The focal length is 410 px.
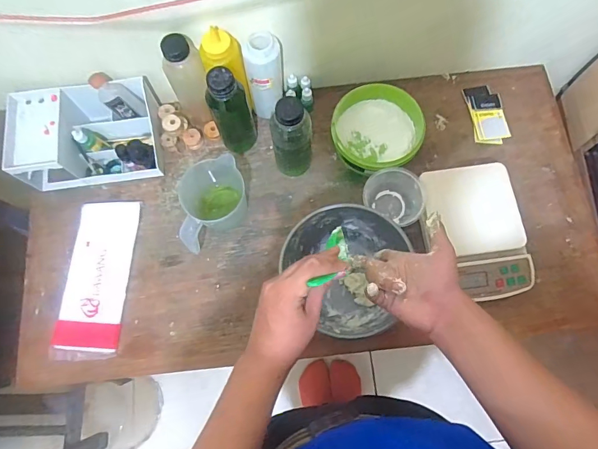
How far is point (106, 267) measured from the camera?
69.4 cm

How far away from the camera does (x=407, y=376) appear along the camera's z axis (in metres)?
1.260

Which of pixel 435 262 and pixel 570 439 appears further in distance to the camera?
pixel 435 262

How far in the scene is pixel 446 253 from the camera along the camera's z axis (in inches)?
18.88

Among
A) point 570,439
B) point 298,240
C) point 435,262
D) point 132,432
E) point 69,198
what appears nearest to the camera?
point 570,439

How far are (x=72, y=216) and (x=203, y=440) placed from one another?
0.509 metres

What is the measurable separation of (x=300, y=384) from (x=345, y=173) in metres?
0.815

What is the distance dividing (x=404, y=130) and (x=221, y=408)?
0.559m

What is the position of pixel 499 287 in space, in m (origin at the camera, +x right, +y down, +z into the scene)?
(0.323, 0.101, 0.657)

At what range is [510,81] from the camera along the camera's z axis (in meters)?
0.782

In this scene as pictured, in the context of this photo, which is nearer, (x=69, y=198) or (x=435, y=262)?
(x=435, y=262)

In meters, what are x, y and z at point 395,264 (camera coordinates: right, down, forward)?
(0.126, 0.052, 0.533)

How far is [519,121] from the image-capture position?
0.747 m

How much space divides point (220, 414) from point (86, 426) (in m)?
0.937

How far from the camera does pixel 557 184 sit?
2.389 feet

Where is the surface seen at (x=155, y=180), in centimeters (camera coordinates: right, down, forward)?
(-26.2, -8.0, 74.4)

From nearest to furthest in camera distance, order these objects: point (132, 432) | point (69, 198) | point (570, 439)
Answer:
point (570, 439)
point (69, 198)
point (132, 432)

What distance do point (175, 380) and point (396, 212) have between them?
3.280ft

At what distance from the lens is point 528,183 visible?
726mm

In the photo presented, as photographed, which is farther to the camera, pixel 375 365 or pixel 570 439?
pixel 375 365

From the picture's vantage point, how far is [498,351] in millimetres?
412

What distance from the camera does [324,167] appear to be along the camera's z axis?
74.5 centimetres

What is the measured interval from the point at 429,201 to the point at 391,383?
0.813m
